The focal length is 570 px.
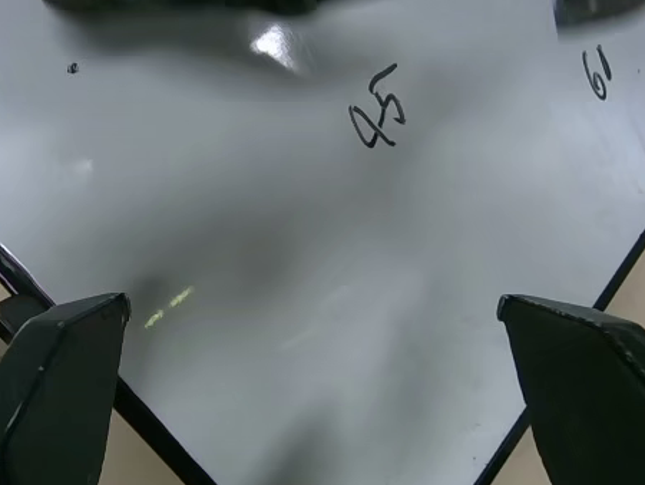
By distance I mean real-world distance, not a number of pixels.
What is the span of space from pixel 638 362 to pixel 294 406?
8.4cm

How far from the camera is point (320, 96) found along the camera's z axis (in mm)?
160

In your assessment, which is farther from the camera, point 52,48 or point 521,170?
point 521,170

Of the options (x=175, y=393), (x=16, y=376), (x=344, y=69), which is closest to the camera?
(x=16, y=376)

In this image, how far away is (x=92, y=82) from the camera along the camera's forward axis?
130mm

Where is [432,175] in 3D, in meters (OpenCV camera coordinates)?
(0.032, -0.020, 0.173)

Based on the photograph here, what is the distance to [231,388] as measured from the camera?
0.132 metres

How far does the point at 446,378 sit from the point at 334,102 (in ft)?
0.274

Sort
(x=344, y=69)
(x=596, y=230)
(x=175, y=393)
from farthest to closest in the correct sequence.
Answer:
(x=596, y=230) → (x=344, y=69) → (x=175, y=393)

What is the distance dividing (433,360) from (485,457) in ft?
0.101

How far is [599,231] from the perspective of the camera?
202 millimetres

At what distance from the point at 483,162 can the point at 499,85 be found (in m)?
0.029

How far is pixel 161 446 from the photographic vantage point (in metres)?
0.121

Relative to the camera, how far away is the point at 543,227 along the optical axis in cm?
19.0

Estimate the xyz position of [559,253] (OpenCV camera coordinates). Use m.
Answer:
(0.077, 0.004, 0.191)

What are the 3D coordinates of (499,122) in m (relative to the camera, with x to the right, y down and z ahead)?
(0.057, -0.039, 0.190)

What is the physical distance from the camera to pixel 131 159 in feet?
0.430

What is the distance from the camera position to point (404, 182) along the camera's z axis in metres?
0.167

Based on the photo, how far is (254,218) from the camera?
0.143 m

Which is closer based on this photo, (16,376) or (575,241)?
(16,376)

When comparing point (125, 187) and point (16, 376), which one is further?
point (125, 187)

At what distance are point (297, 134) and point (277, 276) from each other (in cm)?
4.0
